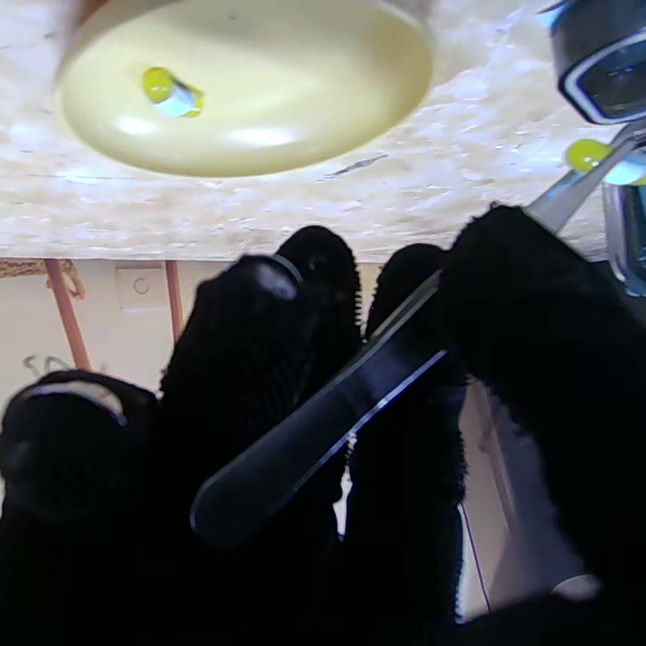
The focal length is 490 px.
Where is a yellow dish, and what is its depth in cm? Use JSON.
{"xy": [216, 88], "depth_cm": 14.8}
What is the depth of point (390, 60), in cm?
12.9
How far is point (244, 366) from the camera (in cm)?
7.5
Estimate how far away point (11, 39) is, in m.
0.125
